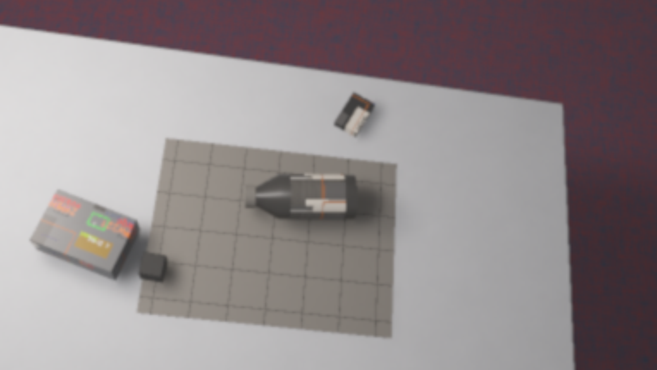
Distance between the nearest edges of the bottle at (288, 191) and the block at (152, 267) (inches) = 4.5 inches
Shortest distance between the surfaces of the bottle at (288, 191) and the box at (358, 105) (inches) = 2.9 inches
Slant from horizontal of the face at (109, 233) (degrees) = 0 degrees
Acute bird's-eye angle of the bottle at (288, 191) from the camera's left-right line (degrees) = 2 degrees
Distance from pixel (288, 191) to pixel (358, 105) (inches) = 7.3 inches
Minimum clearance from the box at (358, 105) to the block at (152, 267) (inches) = 11.6 inches
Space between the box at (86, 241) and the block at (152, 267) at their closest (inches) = 0.8 inches
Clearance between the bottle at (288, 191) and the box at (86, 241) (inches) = 5.3 inches
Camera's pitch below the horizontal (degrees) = 67 degrees
